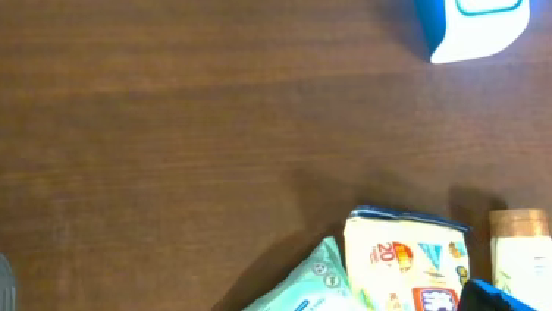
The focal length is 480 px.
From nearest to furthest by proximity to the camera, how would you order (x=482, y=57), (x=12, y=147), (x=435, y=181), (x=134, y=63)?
(x=12, y=147)
(x=134, y=63)
(x=435, y=181)
(x=482, y=57)

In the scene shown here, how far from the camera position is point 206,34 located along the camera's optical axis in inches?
19.43

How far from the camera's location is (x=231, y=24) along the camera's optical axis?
1.643 ft

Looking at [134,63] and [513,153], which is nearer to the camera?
[134,63]

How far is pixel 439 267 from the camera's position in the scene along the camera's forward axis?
435mm

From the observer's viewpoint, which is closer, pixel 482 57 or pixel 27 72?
pixel 27 72

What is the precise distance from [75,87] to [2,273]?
188 mm

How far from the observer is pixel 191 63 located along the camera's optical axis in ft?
1.587

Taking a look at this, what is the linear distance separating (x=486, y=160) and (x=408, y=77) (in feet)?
0.389

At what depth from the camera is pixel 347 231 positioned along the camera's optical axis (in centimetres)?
43.4

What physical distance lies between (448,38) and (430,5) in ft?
0.155

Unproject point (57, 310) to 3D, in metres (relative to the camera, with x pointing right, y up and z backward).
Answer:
(-0.197, -0.140, -0.414)

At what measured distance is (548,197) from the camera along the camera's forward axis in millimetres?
527

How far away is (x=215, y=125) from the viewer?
0.476 m

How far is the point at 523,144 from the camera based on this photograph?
0.535 meters

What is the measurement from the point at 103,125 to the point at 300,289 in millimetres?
243

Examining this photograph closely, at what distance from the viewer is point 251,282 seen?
17.80 inches

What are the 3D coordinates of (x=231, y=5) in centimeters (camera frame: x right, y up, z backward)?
(-4.9, 16.2, -50.5)

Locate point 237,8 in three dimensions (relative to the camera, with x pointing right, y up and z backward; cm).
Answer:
(-4.2, 15.8, -50.6)

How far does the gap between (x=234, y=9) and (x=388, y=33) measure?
0.559 feet

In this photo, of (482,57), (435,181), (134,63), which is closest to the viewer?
(134,63)

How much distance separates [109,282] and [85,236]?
47mm

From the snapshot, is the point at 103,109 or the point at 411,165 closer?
the point at 103,109
